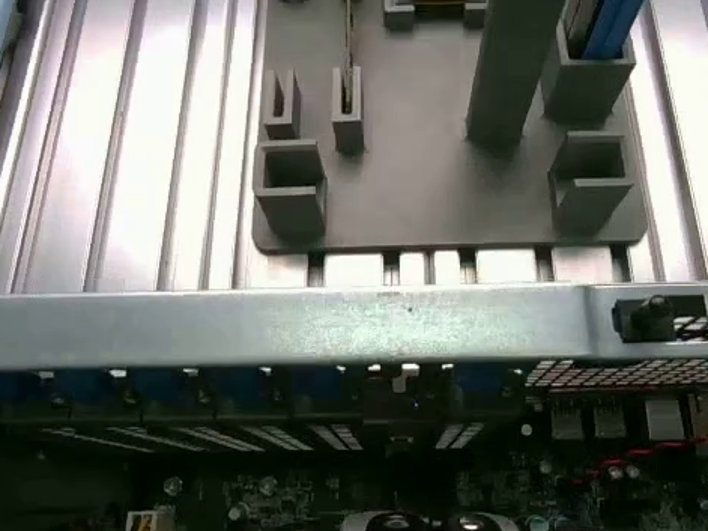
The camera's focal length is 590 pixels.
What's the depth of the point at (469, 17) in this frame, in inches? Approximately 14.1 in.
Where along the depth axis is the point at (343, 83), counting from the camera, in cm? Somewhere near 32.8 cm.
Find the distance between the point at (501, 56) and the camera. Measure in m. Maybe 0.268 m.
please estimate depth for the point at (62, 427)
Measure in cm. The depth is 17.4 cm.
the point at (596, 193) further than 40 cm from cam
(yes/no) no
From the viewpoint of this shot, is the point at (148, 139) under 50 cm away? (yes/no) yes
